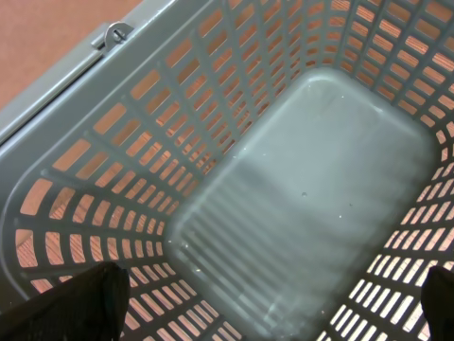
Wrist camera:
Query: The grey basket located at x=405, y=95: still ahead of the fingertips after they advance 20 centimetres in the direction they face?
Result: Yep.
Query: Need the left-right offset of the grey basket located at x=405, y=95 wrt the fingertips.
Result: 16.1 centimetres to the right.
